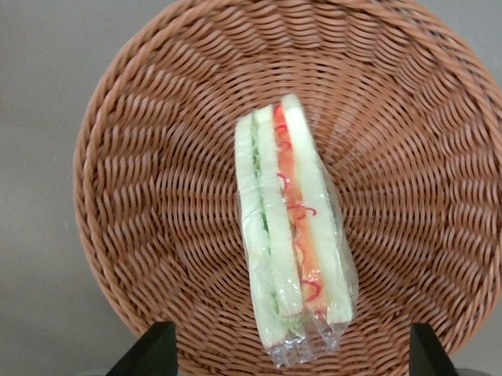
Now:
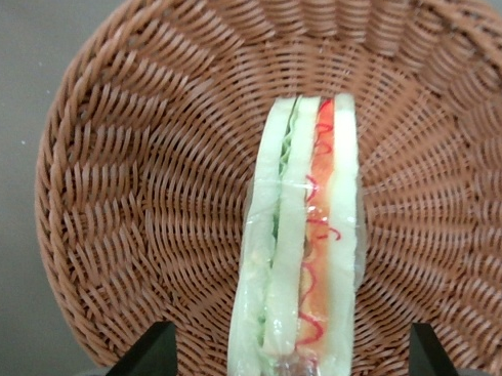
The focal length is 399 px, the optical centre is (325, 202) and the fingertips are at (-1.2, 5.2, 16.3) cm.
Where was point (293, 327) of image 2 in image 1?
[295, 291]
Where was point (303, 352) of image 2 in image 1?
[310, 308]
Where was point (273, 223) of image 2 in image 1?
[262, 220]
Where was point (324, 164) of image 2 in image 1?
[287, 159]
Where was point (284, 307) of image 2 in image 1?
[284, 279]
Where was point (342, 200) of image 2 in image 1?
[310, 183]
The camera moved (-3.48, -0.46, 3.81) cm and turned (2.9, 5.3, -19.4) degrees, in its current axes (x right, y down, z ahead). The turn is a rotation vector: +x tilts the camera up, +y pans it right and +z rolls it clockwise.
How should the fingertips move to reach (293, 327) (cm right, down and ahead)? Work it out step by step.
In image 1: (295, 291)
Lens distortion: small
Corrected for the turn = (295, 291) rotated by (-2.9, -5.3, 19.4) degrees = (225, 292)
Shift in x = 225 − 293 = -68 px
Pixels from centre = 225 − 325 = -100 px
Depth = (focal length × move right − pixels from centre × move ahead) / shift = (399 × (-3.48) − (-100) × 3.81) / (-68) = (-1388.52 − (-381)) / (-68) = -1007.52 / (-68) = 14.8 cm
Right of the camera = (x − centre x) × depth / focal length = (293 − 325) × 14.8 / 399 = -1.2 cm
Down from the camera = (y − centre y) × depth / focal length = (327 − 202) × 14.8 / 399 = 4.6 cm
Offset = (right, down, depth) − fingertips = (-1.2, 4.6, 14.8) − (-1.2, 5.2, 16.3) = (0.0, -0.6, -1.5) cm
Between the fingers? yes
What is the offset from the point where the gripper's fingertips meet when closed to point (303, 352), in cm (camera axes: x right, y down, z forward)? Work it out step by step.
In image 1: (310, 308)
Lens distortion: small
Corrected for the turn = (310, 308) rotated by (-2.9, -5.3, 19.4) degrees = (234, 313)
Shift in x = 234 − 303 = -69 px
Pixels from centre = 234 − 325 = -91 px
Depth = (focal length × move right − pixels from centre × move ahead) / shift = (399 × (-3.48) − (-91) × 3.81) / (-69) = (-1388.52 − (-346.71)) / (-69) = -1041.81 / (-69) = 15.1 cm
Right of the camera = (x − centre x) × depth / focal length = (303 − 325) × 15.1 / 399 = -0.8 cm
Down from the camera = (y − centre y) × depth / focal length = (352 − 202) × 15.1 / 399 = 5.7 cm
Offset = (right, down, depth) − fingertips = (-0.8, 5.7, 15.1) − (-1.2, 5.2, 16.3) = (0.4, 0.5, -1.2) cm
Between the fingers? yes
